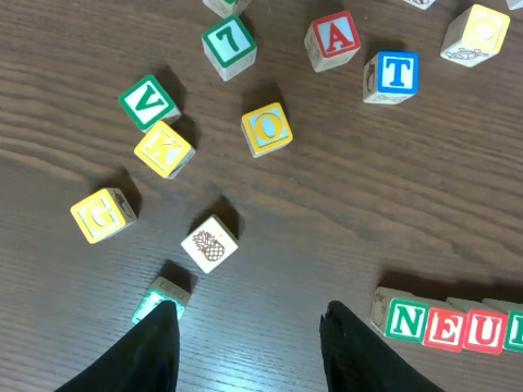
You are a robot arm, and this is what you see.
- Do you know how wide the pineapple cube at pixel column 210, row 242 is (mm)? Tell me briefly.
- Somewhere near 33 millimeters.
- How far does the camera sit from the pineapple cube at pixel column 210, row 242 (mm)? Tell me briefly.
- Roughly 252 millimeters.
